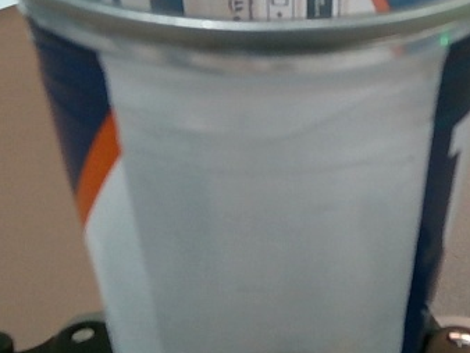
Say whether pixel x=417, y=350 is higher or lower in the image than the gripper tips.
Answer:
lower
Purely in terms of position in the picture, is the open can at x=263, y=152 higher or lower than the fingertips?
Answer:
higher
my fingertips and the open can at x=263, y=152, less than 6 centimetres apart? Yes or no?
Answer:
no
